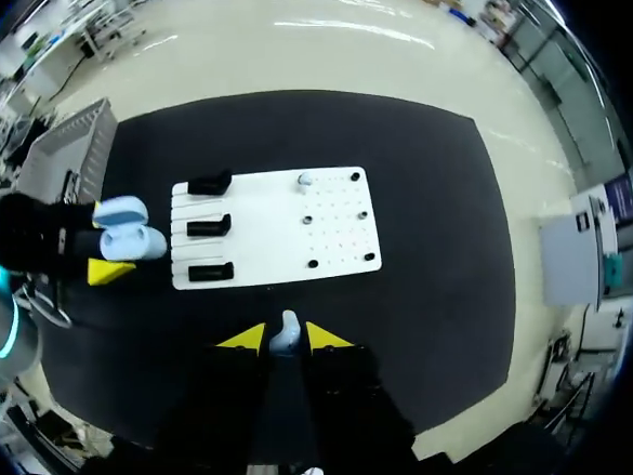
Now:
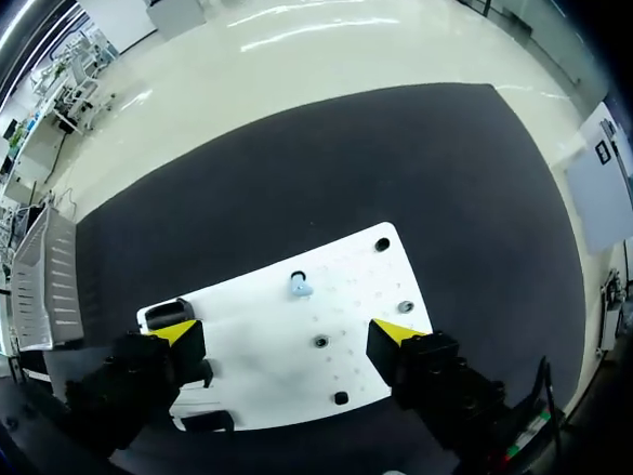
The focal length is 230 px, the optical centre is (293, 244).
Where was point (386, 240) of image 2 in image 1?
[358, 174]
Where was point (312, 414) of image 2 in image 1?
[289, 275]
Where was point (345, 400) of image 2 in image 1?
[315, 266]
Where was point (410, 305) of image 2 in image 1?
[365, 214]
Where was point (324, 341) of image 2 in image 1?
[309, 219]
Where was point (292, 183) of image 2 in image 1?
[309, 132]
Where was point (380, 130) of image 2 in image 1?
[371, 120]
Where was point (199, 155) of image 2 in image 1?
[250, 98]
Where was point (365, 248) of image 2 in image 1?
[344, 176]
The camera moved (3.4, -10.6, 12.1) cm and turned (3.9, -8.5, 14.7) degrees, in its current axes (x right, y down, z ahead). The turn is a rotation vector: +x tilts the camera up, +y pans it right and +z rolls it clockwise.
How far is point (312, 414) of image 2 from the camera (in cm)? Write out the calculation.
In image 1: (289, 275)
Lens distortion: too large to triangulate
Depth ≈ 17.2 cm
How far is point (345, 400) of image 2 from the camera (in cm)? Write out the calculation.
In image 1: (315, 266)
Lens distortion: too large to triangulate
Depth ≈ 16.3 cm
